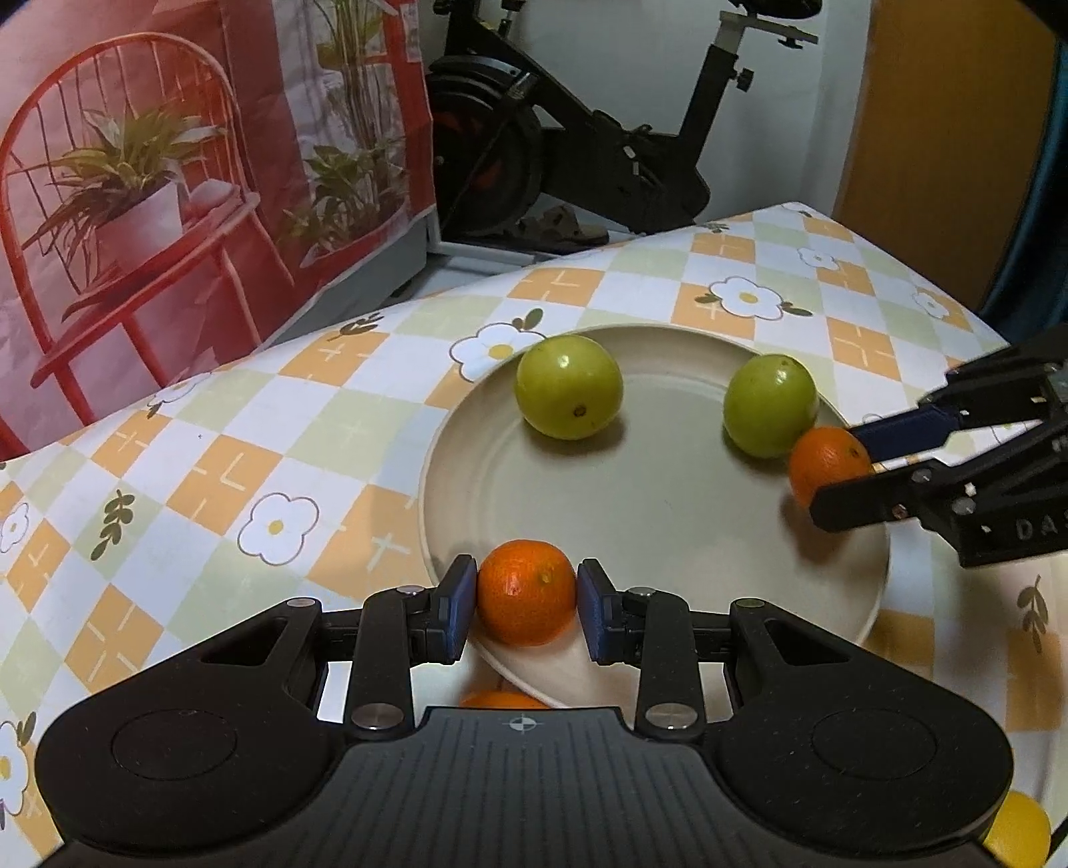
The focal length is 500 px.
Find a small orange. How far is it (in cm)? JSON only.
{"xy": [528, 601], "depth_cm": 15.4}
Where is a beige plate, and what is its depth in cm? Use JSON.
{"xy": [668, 508], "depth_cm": 20.8}
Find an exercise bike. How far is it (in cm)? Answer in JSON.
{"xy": [588, 154], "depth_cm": 99.9}
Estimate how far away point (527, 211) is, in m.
1.181
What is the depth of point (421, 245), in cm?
117.8
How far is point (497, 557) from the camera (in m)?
0.164
